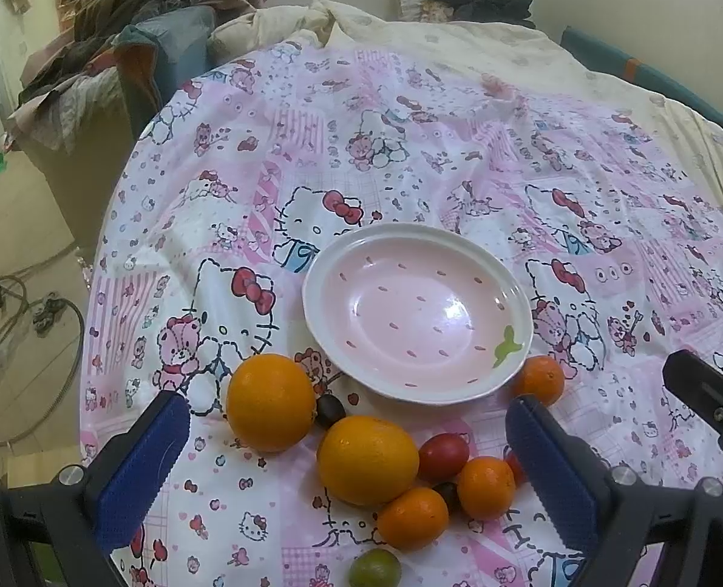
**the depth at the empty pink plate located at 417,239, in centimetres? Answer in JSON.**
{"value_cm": 37.0}

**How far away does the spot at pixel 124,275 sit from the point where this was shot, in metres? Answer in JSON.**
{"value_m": 0.320}

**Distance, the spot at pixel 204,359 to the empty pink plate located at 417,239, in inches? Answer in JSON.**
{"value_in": 9.1}

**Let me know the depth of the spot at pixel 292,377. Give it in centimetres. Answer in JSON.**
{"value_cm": 22.4}

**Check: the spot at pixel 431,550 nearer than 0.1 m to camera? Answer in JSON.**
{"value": false}

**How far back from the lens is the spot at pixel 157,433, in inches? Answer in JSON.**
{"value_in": 3.3}

